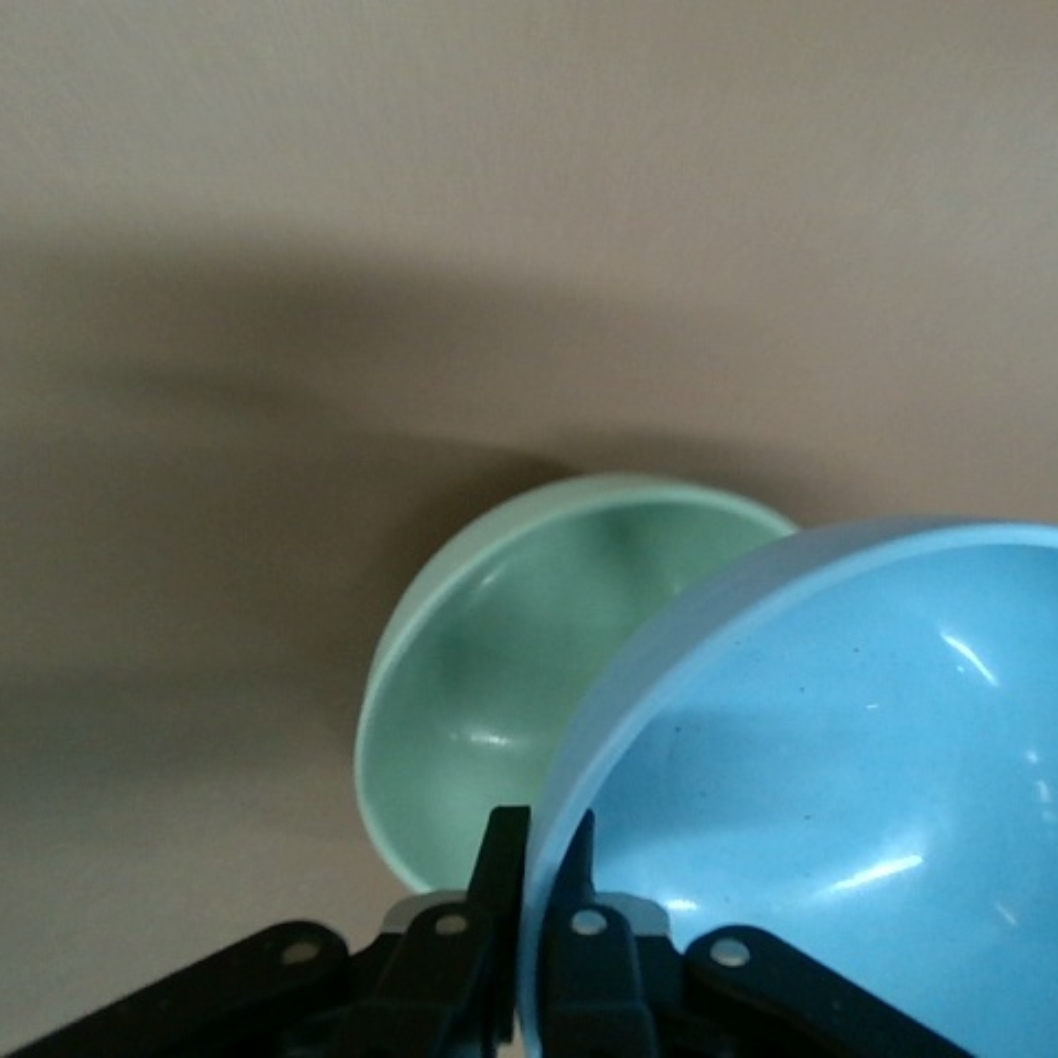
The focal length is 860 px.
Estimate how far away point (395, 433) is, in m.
0.213
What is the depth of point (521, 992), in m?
0.122
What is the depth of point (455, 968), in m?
0.107
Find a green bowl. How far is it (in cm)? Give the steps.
Location: (494, 640)
Opposite edges: (362, 814), (672, 480)
Size in the image = sqrt((672 - 362)^2 + (814 - 480)^2) = 456 px
Physical size ≈ 10.8 cm
Depth = focal length * physical size / size in the image = 860 * 10.8 / 456 = 20.4 cm
